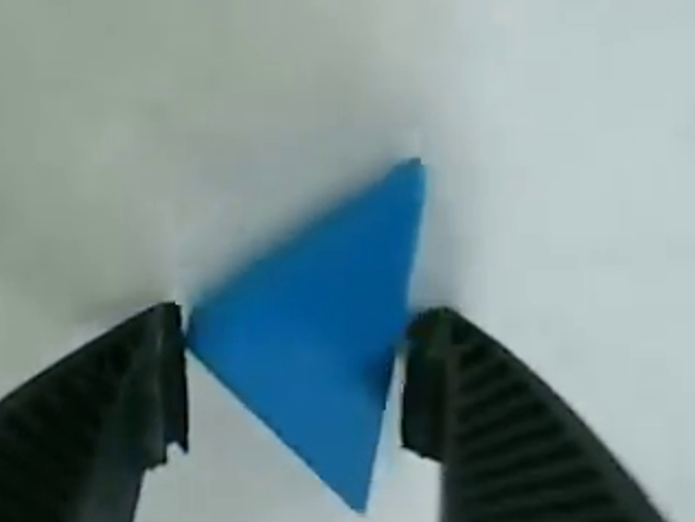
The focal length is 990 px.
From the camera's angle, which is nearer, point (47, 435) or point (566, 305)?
point (47, 435)

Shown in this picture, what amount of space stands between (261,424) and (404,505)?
2.3cm

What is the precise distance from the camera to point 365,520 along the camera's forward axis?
140mm

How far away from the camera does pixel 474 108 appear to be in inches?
4.31

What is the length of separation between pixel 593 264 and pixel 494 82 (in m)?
0.026

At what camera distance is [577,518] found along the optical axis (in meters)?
0.094

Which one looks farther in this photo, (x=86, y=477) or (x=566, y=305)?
(x=566, y=305)

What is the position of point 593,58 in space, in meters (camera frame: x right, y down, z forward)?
(0.026, -0.021, 0.107)

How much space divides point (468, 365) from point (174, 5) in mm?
51

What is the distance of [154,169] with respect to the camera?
11.3cm

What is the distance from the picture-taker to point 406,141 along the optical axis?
0.365ft

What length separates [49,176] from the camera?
0.370 feet

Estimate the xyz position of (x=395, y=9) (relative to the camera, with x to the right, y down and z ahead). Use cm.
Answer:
(0.5, -2.6, 10.4)

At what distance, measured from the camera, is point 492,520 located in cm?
9.3

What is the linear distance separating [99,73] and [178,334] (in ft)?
0.110

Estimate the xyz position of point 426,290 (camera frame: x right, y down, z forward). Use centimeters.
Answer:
(0.9, 0.4, 12.1)

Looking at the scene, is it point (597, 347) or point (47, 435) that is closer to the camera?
point (47, 435)

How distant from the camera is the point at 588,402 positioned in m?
0.130

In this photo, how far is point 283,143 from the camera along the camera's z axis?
0.111 m

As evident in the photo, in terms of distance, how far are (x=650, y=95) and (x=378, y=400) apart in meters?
0.047

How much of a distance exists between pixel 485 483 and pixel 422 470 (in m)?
0.039
